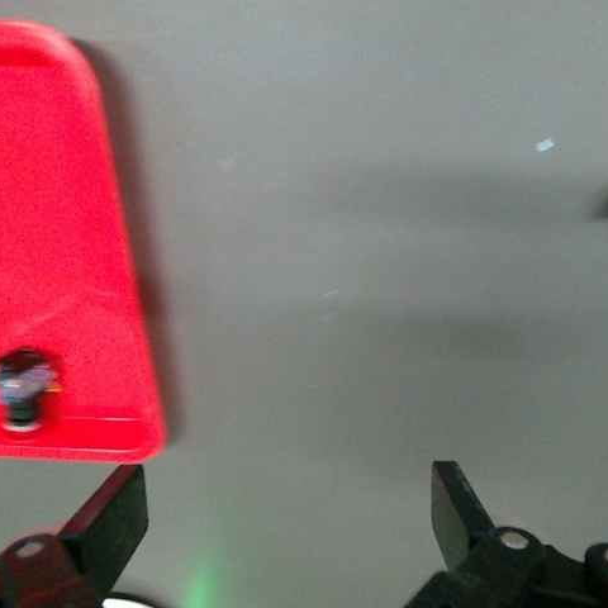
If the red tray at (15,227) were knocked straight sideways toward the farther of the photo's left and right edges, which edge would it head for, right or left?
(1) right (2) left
(1) right
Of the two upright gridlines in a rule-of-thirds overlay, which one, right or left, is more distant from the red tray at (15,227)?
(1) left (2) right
(2) right
